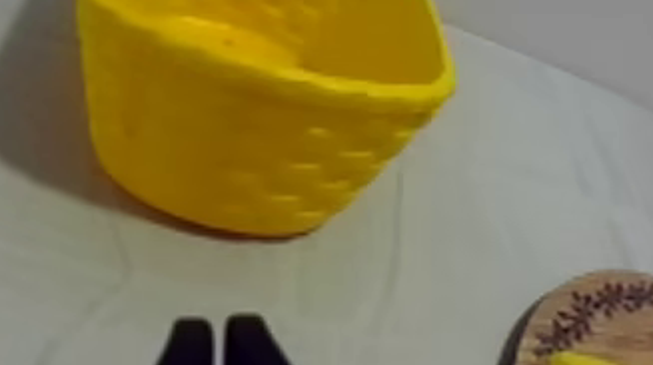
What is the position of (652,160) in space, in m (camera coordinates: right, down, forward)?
(0.317, -0.022, 0.703)

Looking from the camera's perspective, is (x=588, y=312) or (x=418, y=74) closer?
(x=418, y=74)

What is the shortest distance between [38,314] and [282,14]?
29.7 cm

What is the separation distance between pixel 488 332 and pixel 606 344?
8.7 centimetres

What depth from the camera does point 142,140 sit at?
0.359 meters

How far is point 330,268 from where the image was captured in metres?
0.420

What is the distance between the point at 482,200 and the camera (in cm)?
53.1

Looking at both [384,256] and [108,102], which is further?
[384,256]

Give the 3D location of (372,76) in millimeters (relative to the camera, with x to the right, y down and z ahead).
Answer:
(28, -64, 469)

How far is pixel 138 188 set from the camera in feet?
1.262

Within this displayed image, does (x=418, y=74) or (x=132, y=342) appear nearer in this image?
(x=132, y=342)

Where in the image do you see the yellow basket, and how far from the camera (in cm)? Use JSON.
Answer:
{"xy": [236, 152], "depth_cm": 35.3}

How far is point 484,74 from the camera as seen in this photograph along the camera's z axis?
0.689 metres

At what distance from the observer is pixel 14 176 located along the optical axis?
15.00 inches

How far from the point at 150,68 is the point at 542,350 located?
10.25 inches

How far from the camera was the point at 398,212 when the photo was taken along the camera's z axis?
0.487 m

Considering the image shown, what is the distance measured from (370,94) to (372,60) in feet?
0.480

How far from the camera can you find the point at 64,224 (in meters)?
0.369
